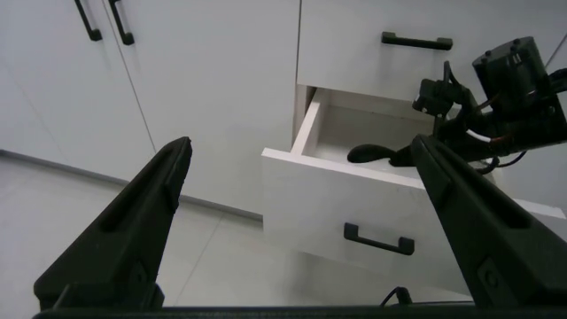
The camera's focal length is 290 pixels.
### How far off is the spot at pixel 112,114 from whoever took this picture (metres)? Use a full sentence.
From where the picture was taken, the spot at pixel 112,114 is about 0.73 m away.

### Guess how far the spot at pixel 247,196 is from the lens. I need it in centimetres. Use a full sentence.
From the viewpoint of this photo, the spot at pixel 247,196 is 79 cm away.

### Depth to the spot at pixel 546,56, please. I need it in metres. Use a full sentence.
The camera is separated from the spot at pixel 546,56 by 0.42 m.

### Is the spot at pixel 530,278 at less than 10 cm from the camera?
yep

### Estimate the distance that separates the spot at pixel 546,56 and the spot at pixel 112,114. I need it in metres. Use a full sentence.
The Euclidean distance from the spot at pixel 546,56 to the spot at pixel 112,114 measures 0.87 m.

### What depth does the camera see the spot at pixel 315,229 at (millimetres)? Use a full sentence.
The spot at pixel 315,229 has a depth from the camera of 478 mm.

